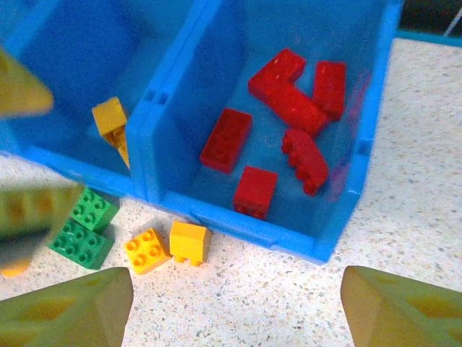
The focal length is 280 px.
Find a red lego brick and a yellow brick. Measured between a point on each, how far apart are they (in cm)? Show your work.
Red lego brick: at (228, 137), depth: about 28.9 cm
Yellow brick: at (146, 251), depth: about 26.1 cm
Difference across the image: about 13.2 cm
Depth difference = 28.9 - 26.1 = 2.8 cm
Straight-line distance = sqrt(difference across the image^2 + depth difference^2) = sqrt(13.2^2 + 2.8^2) = 13.5 cm
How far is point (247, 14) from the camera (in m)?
0.29
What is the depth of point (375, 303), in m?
0.07
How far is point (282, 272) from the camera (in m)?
0.26
